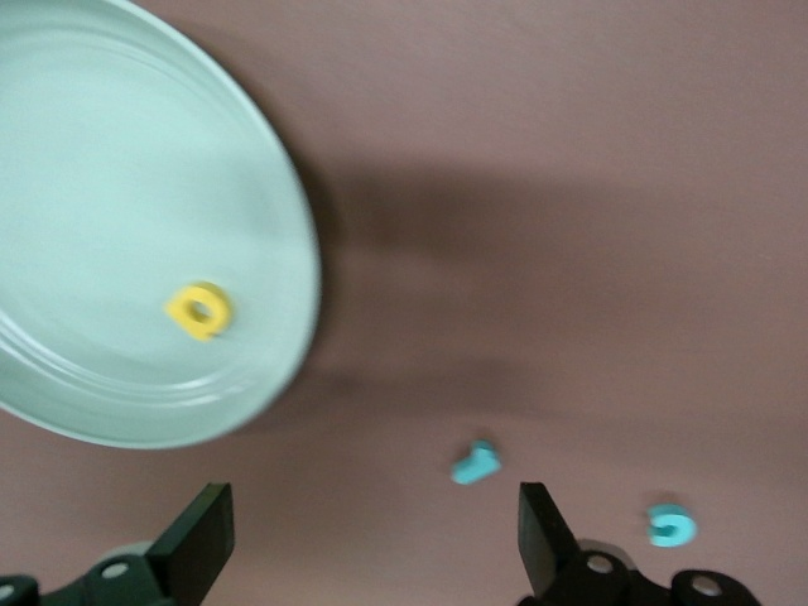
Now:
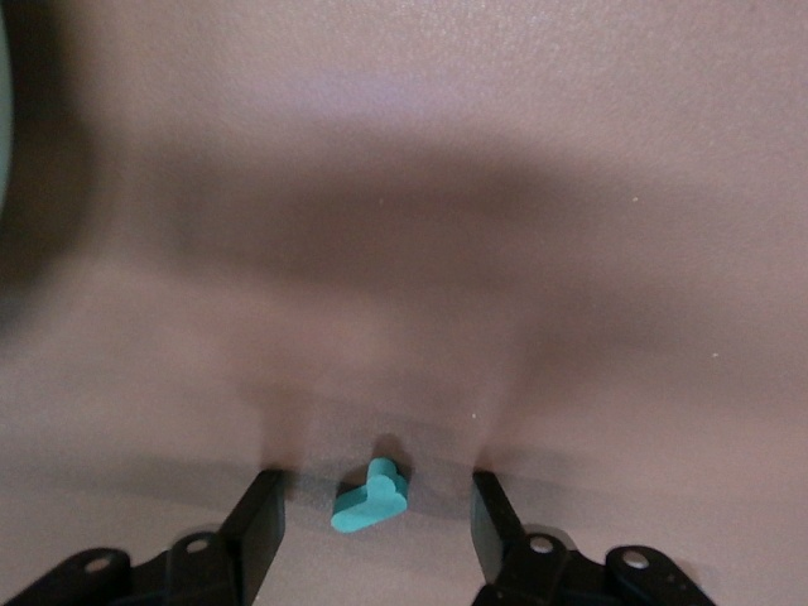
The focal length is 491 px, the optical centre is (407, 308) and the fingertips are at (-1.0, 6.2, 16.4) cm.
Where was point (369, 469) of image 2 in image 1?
[472, 446]
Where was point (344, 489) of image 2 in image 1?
[456, 458]
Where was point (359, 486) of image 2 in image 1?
[467, 456]
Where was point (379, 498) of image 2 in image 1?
[481, 463]
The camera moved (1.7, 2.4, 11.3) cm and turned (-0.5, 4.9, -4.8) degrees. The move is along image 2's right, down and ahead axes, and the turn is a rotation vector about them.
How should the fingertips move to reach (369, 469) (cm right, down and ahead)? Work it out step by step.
Same point in image 1: (472, 446)
Lens distortion: small
Corrected for the turn = (472, 446) rotated by (0.5, -4.9, 4.8) degrees = (418, 444)
Parallax in x = 418 - 369 = 49 px
Pixels from centre = 418 - 407 = 11 px
Depth = (focal length * move right - pixels from centre * move ahead) / parallax = (491 * 1.7 - 11 * 11.3) / 49 = (834.7 - 124.3) / 49 = 710.4 / 49 = 14.5 cm
Right of the camera = (x - centre x) * depth / focal length = (369 - 407) * 14.5 / 491 = -1.1 cm
Down from the camera = (y - centre y) * depth / focal length = (469 - 308) * 14.5 / 491 = 4.8 cm
From the fingertips = (right, down, depth) - fingertips = (-1.1, 4.8, 14.5) - (-1.0, 6.2, 16.4) = (-0.1, -1.4, -1.9) cm
Between the fingers? maybe
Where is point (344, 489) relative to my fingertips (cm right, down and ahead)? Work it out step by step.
Same point in image 1: (456, 458)
Lens distortion: small
Corrected for the turn = (456, 458) rotated by (0.5, -4.9, 4.8) degrees = (401, 455)
Parallax in x = 401 - 344 = 57 px
Pixels from centre = 401 - 407 = -6 px
Depth = (focal length * move right - pixels from centre * move ahead) / parallax = (491 * 1.7 - (-6) * 11.3) / 57 = (834.7 - (-67.8)) / 57 = 902.5 / 57 = 15.8 cm
Right of the camera = (x - centre x) * depth / focal length = (344 - 407) * 15.8 / 491 = -2.0 cm
Down from the camera = (y - centre y) * depth / focal length = (489 - 308) * 15.8 / 491 = 5.8 cm
From the fingertips = (right, down, depth) - fingertips = (-2.0, 5.8, 15.8) - (-1.0, 6.2, 16.4) = (-1.0, -0.4, -0.6) cm
Between the fingers? yes
